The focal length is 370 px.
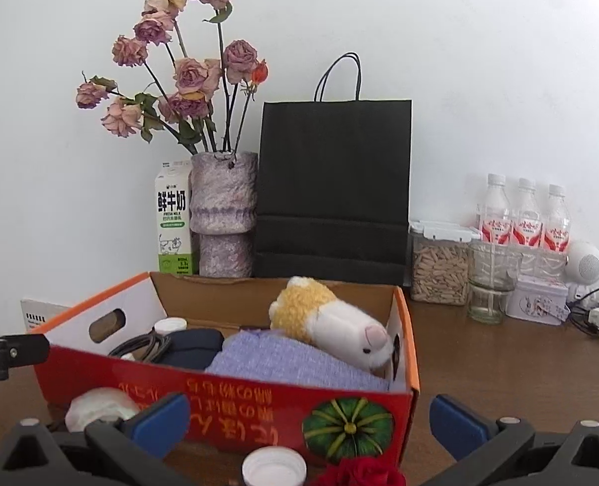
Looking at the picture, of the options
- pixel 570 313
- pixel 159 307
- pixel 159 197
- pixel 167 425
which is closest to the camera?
pixel 167 425

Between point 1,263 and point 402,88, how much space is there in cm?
142.2

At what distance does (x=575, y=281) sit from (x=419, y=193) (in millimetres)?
343

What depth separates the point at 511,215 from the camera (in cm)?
57.7

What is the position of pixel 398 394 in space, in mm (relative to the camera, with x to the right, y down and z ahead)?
(59, 88, 198)

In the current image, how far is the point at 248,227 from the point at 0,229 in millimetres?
1081

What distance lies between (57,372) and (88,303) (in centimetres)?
11.0

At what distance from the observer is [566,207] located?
1.887 feet

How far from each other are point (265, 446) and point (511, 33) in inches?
30.94

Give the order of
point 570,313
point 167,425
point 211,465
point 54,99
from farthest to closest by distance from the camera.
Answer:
point 54,99 > point 570,313 > point 211,465 > point 167,425

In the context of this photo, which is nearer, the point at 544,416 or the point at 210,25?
the point at 544,416

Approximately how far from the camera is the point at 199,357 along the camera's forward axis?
0.318 metres

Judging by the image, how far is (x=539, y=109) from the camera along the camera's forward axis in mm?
565

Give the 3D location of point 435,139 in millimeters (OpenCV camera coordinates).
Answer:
(247, -200, 636)

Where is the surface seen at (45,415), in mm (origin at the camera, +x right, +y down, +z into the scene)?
(-239, 146, 255)

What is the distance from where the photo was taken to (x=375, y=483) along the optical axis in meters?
0.167

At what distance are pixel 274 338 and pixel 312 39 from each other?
0.611 metres

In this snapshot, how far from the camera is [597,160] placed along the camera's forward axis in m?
0.541

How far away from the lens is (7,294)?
1.084m

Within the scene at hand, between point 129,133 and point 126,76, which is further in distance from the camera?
point 126,76

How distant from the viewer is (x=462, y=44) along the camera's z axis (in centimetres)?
58.8

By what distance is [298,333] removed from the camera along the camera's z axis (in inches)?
12.90

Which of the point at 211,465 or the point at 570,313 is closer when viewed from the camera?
the point at 211,465
